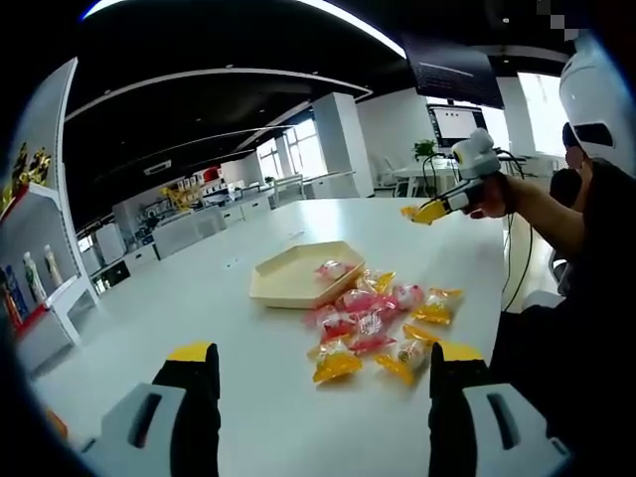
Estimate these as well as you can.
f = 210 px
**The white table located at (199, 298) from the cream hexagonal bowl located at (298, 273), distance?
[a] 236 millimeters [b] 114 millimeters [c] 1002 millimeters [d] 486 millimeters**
a

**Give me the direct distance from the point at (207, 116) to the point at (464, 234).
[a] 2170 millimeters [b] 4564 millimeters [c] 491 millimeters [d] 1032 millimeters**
b

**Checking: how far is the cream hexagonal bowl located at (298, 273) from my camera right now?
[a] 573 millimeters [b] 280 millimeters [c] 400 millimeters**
c

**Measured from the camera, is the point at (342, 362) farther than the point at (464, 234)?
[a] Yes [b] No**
b

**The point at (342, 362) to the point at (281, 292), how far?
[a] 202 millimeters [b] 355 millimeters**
a

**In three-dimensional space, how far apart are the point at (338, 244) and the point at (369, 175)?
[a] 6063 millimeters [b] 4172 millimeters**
b

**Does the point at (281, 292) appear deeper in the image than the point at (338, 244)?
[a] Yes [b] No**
b

